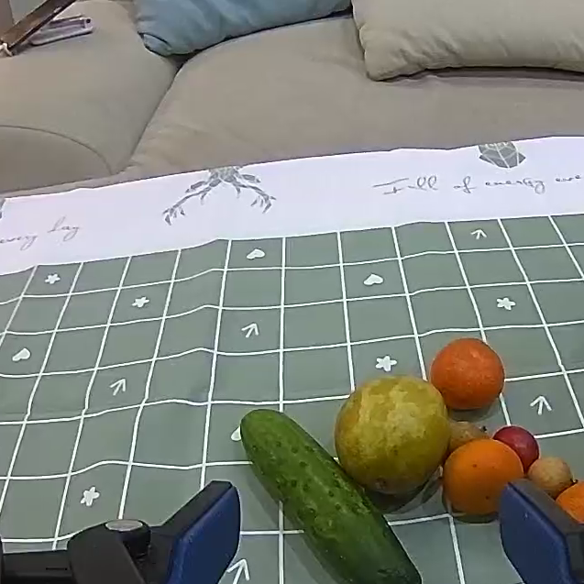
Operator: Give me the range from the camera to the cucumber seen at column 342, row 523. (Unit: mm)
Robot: About 335mm
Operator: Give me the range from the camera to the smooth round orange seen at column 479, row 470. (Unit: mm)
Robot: About 353mm
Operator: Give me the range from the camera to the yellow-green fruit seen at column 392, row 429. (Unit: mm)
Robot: About 354mm
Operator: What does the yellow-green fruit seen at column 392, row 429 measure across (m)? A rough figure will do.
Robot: About 0.06m
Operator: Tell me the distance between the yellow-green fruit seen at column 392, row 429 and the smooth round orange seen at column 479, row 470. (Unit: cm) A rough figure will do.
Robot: About 5cm
